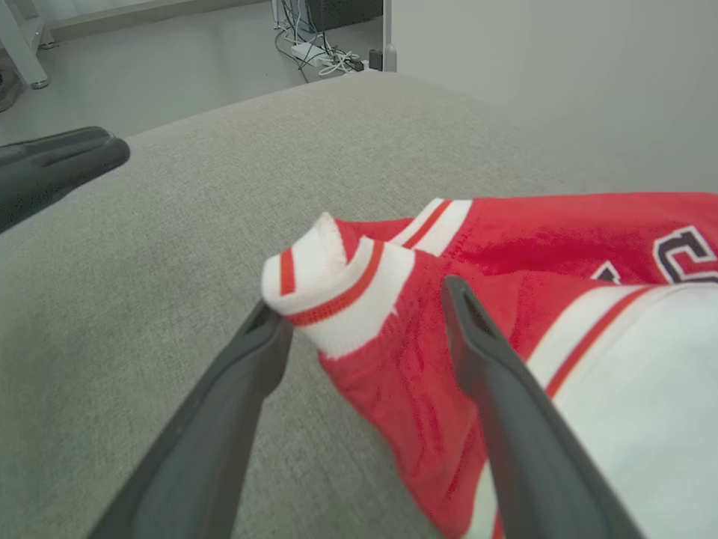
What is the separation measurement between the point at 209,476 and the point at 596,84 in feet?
2.278

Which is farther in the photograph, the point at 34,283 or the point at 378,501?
the point at 34,283

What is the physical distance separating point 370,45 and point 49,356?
192.9 cm

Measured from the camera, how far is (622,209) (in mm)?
161

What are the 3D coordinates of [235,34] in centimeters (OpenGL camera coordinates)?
(-70.2, 134.5, -206.7)

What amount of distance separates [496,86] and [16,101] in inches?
85.60

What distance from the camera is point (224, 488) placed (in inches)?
2.45

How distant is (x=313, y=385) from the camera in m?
0.166

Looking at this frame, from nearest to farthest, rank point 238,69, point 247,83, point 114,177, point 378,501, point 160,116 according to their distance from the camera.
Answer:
1. point 378,501
2. point 114,177
3. point 160,116
4. point 247,83
5. point 238,69

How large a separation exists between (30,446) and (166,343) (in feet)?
0.244

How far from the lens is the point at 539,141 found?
0.325 metres

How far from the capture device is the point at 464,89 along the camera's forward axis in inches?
30.23

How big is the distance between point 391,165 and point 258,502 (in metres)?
0.239

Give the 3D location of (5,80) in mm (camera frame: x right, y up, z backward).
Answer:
(-1826, 975, -1841)

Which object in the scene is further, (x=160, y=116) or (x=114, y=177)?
(x=160, y=116)

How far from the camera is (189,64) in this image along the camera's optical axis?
177.0cm

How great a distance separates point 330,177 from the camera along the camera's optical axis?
11.08 inches

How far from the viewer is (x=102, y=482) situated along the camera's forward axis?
15.4 centimetres

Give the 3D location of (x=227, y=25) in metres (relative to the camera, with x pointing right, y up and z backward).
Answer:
(-0.793, 1.473, -2.185)

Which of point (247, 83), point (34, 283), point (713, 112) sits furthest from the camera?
point (247, 83)

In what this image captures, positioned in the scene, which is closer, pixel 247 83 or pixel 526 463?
pixel 526 463

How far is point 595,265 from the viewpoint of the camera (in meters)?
0.156

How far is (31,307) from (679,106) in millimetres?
715
